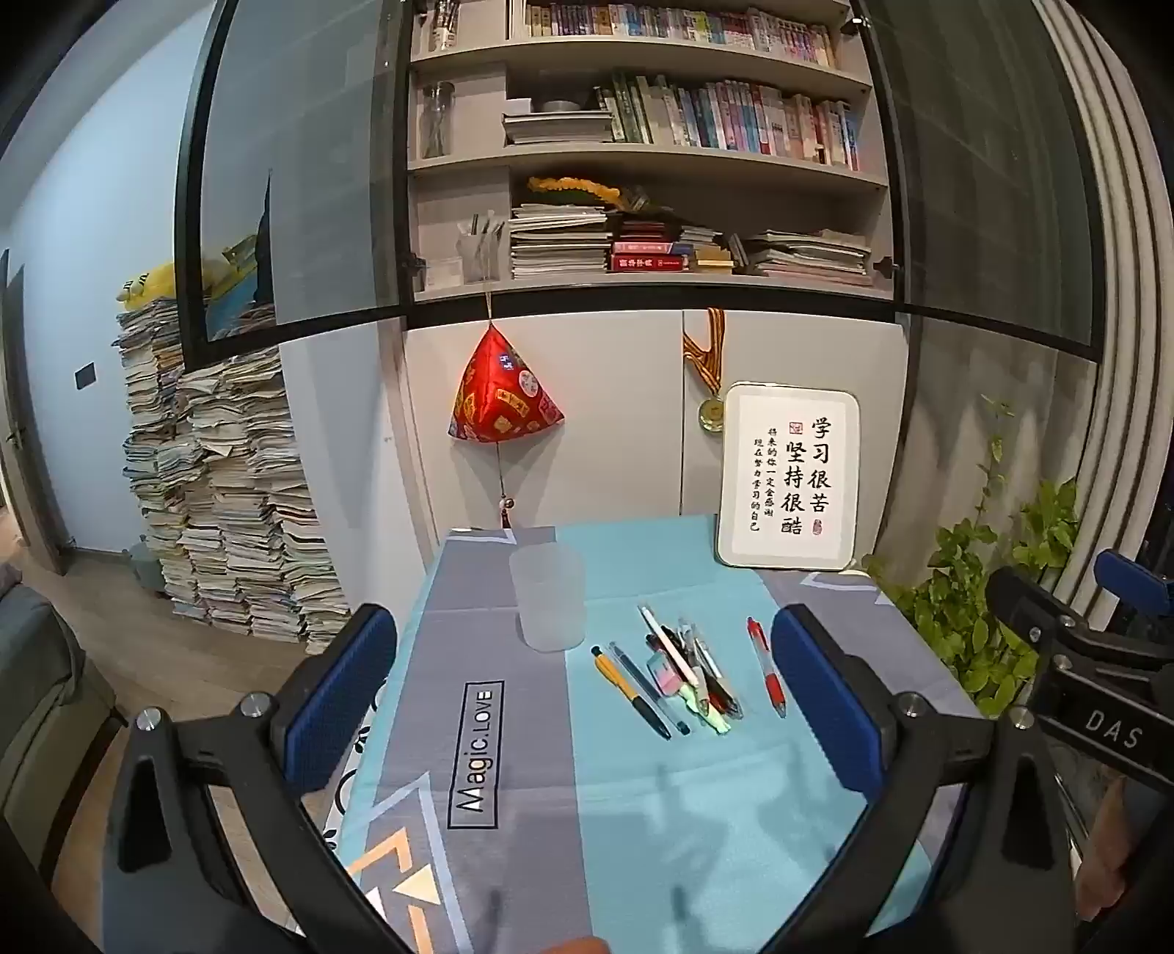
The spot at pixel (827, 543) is 3.7 centimeters above the table.
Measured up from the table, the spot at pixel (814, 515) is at 6.9 centimeters.
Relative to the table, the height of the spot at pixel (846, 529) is 5.5 centimeters.
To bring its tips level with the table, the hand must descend 25.5 centimeters.
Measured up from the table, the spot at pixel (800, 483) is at 10.6 centimeters.
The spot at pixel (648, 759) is 0.0 centimeters above the table.
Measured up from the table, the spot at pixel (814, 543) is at 3.6 centimeters.
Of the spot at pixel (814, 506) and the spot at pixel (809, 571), the spot at pixel (809, 571) is lower.
